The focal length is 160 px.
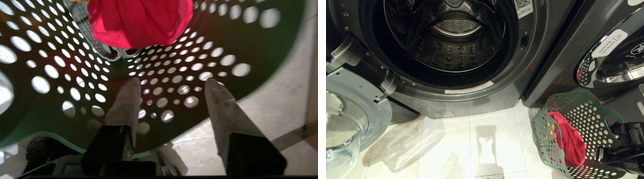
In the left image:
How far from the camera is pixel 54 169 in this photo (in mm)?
374

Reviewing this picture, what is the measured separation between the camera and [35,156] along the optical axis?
0.48 m

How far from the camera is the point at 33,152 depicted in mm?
487
